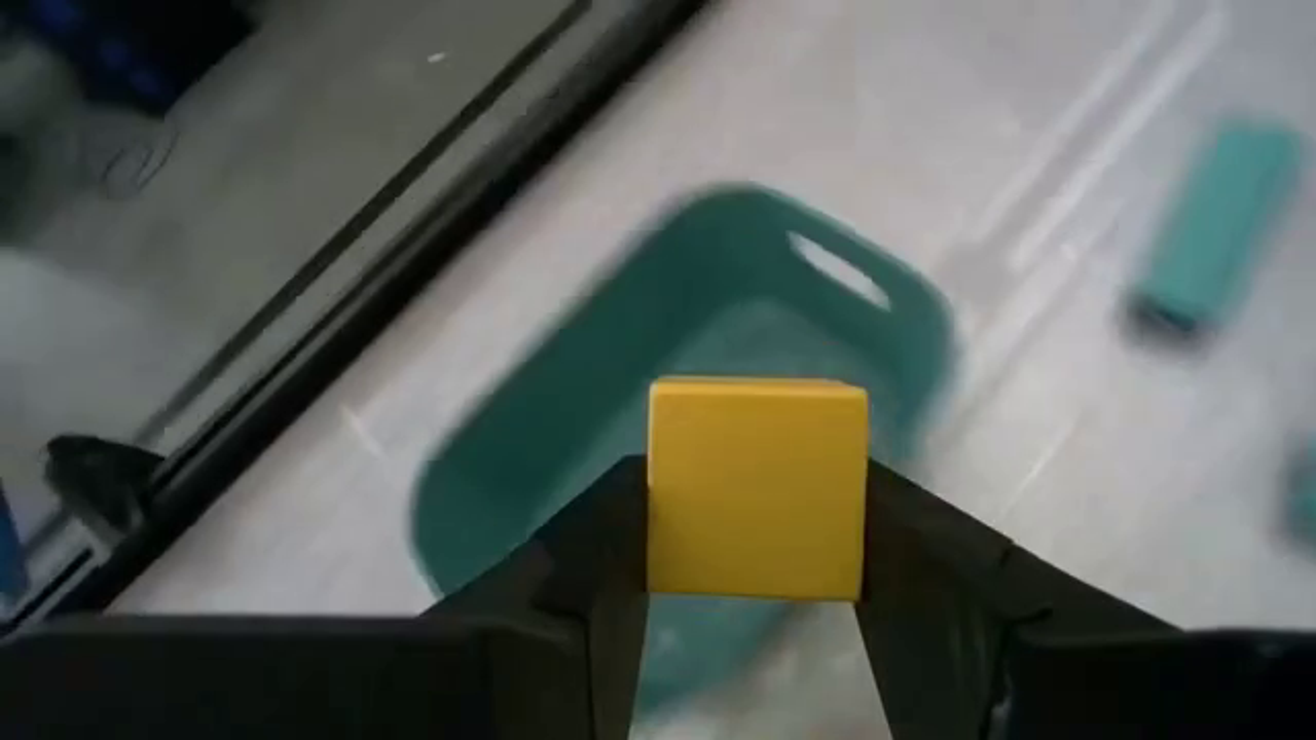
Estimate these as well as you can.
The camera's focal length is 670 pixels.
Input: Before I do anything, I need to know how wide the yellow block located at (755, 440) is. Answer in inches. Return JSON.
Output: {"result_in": 1.1}
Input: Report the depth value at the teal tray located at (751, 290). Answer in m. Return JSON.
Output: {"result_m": 0.250}
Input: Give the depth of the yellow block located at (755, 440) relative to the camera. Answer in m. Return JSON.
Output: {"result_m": 0.090}
